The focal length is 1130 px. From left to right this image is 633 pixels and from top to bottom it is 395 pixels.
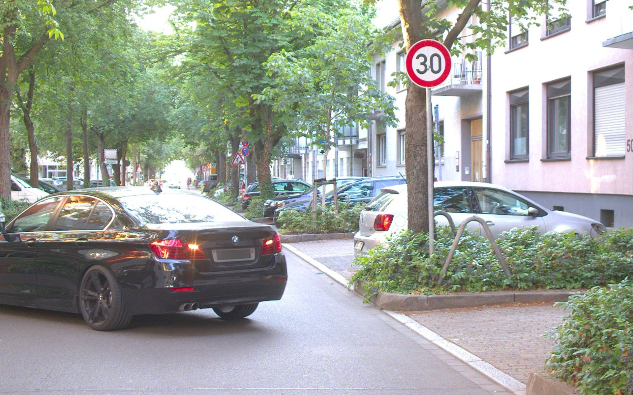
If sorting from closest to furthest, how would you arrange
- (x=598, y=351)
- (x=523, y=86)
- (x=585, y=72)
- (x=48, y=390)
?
(x=598, y=351)
(x=48, y=390)
(x=585, y=72)
(x=523, y=86)

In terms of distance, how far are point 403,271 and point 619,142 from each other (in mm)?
11679

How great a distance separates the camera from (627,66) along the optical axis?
23525 mm

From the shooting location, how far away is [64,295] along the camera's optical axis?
38.7ft

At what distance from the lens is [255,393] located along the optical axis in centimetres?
808

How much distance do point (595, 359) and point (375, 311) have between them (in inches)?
268

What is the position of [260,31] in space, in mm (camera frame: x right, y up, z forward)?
(-1877, 5613, 39288)

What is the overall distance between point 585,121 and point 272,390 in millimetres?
19056

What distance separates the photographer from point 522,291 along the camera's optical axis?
1352cm

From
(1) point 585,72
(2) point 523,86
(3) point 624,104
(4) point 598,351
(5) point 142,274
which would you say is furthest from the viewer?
(2) point 523,86

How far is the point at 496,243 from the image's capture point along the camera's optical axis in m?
16.5

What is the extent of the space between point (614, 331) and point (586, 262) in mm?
7183

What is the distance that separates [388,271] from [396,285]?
51 centimetres

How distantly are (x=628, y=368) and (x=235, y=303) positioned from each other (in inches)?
202

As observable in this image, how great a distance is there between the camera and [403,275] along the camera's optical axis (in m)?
14.3

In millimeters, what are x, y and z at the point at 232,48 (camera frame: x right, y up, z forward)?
(-2894, 5085, 39963)

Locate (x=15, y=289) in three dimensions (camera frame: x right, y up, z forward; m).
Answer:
(-3.27, -1.05, 12.37)

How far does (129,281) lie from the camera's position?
1080cm

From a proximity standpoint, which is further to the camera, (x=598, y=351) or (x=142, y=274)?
(x=142, y=274)

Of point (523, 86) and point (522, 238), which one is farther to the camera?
point (523, 86)

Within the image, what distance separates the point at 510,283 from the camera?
13.6 meters

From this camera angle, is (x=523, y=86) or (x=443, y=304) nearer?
(x=443, y=304)

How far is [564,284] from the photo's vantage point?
45.0 feet
